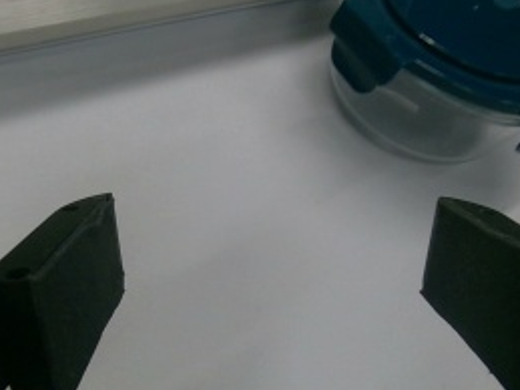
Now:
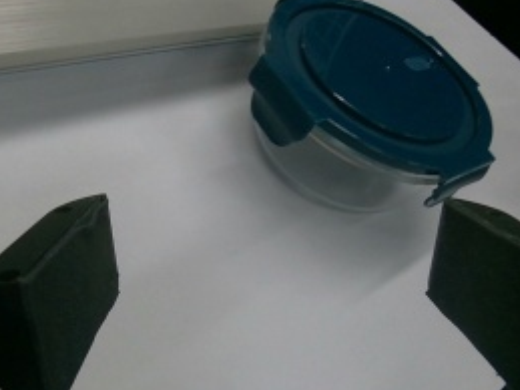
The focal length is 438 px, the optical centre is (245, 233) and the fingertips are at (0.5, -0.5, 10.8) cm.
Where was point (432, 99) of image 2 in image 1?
out of view
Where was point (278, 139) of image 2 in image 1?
[360, 85]
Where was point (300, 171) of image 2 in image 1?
[379, 121]
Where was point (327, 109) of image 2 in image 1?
[414, 50]
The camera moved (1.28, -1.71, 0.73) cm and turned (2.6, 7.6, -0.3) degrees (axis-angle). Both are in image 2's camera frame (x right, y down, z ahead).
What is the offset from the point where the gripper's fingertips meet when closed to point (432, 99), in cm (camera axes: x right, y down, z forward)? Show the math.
Match in image 1: out of view, so can't triangulate
Depth by eye ≈ 25.1 cm
Right of the camera = (x - centre x) * depth / focal length = (432 - 245) * 25.1 / 438 = 10.7 cm
Down from the camera = (y - centre y) * depth / focal length = (99 - 233) * 25.1 / 438 = -7.7 cm
From the fingertips = (right, down, depth) - fingertips = (10.7, -7.7, 25.1) - (0.5, -0.5, 10.8) = (10.2, -7.2, 14.3) cm
Would the fingertips close on that exact spot? no
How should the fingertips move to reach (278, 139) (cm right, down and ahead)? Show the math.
Match in image 1: (360, 85)
Lens distortion: small
Without the rotation = (360, 85) rotated by (-2.6, -7.6, 0.3) degrees = (299, 111)
Disparity in y = 111 - 139 = -28 px
Pixels from centre = 111 - 233 = -122 px
Depth = (focal length * move down - pixels from centre * move ahead) / disparity = (438 * (-1.71) - (-122) * 0.73) / (-28) = (-748.98 - (-89.06)) / (-28) = -659.92 / (-28) = 23.6 cm
Right of the camera = (x - centre x) * depth / focal length = (278 - 245) * 23.6 / 438 = 1.8 cm
Down from the camera = (y - centre y) * depth / focal length = (139 - 233) * 23.6 / 438 = -5.1 cm
From the fingertips = (right, down, depth) - fingertips = (1.8, -5.1, 23.6) - (0.5, -0.5, 10.8) = (1.3, -4.6, 12.8) cm
Would the fingertips close on that exact spot? no
